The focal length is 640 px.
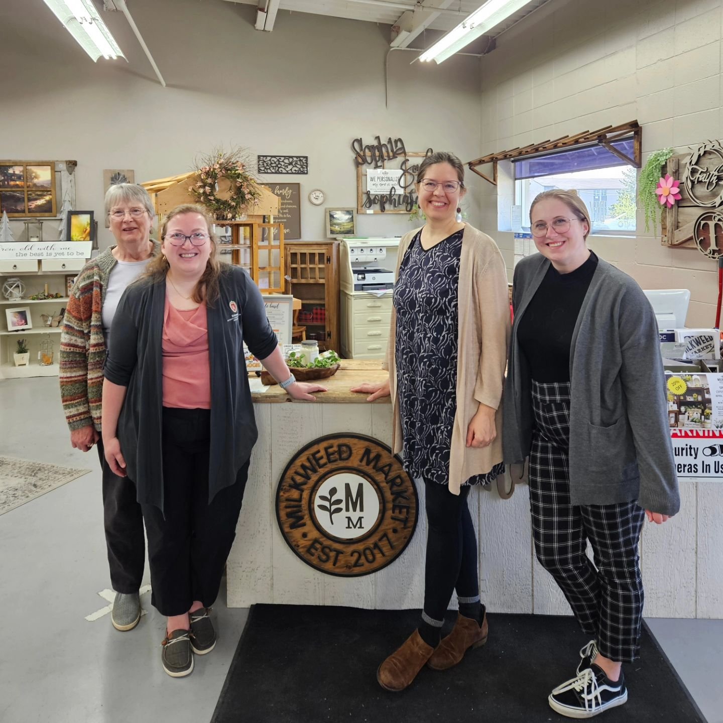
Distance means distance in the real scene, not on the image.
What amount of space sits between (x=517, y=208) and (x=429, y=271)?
18.0 feet

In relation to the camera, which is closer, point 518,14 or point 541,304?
point 541,304

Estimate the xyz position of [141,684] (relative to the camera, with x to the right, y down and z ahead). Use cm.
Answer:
(-73, 107, 211)

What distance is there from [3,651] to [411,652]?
57.3 inches

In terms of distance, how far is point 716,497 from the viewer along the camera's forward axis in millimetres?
2311

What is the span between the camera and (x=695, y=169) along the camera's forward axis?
4.08m

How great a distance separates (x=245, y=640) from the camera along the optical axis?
232cm

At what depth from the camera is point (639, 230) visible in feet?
15.9

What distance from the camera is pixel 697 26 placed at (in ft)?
13.7

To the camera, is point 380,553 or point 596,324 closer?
point 596,324

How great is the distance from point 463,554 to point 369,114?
20.7 ft

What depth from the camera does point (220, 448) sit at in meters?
2.04

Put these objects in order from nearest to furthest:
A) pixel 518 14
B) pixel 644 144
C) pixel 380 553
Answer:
pixel 380 553 < pixel 644 144 < pixel 518 14

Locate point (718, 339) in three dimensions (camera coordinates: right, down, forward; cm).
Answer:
(137, -8, 245)

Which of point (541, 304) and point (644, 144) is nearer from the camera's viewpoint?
point (541, 304)

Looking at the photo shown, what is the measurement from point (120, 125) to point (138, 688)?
249 inches

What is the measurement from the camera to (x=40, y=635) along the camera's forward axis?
7.79 ft

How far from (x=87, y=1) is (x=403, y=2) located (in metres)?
3.05

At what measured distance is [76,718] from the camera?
1969 millimetres

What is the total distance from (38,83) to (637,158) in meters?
5.96

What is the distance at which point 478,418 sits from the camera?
1.88 metres

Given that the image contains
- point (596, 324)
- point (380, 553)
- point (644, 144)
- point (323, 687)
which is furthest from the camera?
point (644, 144)

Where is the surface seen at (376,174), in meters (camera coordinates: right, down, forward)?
(0.18, -2.18, 7.46)
